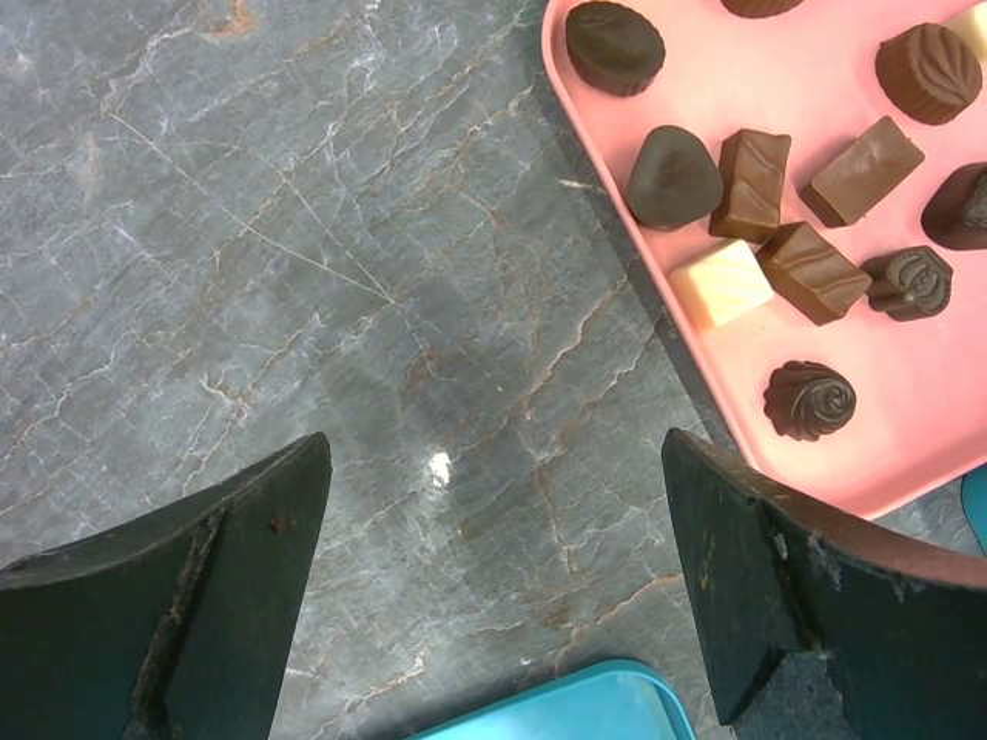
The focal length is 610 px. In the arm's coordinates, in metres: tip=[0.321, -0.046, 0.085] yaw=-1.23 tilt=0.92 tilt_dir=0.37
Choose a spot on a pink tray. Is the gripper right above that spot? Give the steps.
Pink tray: pixel (793, 73)
Going straight down, the gripper lands at: (505, 431)
Error right in the image ≈ 0.106 m
Error up in the image ≈ 0.130 m
Image right, in the arm's axes = (cos(yaw), sin(yaw)) = (cos(-1.23), sin(-1.23)) = (0.334, -0.942)
Image up, in the arm's axes = (-sin(yaw), cos(yaw)) = (0.942, 0.334)
Move = error right * image right + error up * image up = 0.106 * (0.334, -0.942) + 0.130 * (0.942, 0.334) = (0.158, -0.056) m
Target = tip + move = (0.321, -0.046) + (0.158, -0.056) = (0.479, -0.102) m
Length of the move = sqrt(0.158^2 + (-0.056)^2) = 0.168 m
Lined up (within 0.02 m)? 0.168 >= 0.02, so no
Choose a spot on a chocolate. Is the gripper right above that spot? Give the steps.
Chocolate: pixel (882, 158)
Going straight down, the gripper lands at: (505, 431)
Error right in the image ≈ 0.130 m
Error up in the image ≈ 0.094 m
Image right, in the arm's axes = (cos(yaw), sin(yaw)) = (cos(-1.23), sin(-1.23)) = (0.334, -0.942)
Image up, in the arm's axes = (-sin(yaw), cos(yaw)) = (0.942, 0.334)
Move = error right * image right + error up * image up = 0.130 * (0.334, -0.942) + 0.094 * (0.942, 0.334) = (0.132, -0.091) m
Target = tip + move = (0.321, -0.046) + (0.132, -0.091) = (0.453, -0.137) m
Length of the move = sqrt(0.132^2 + (-0.091)^2) = 0.160 m
Lined up (within 0.02 m)? 0.160 >= 0.02, so no
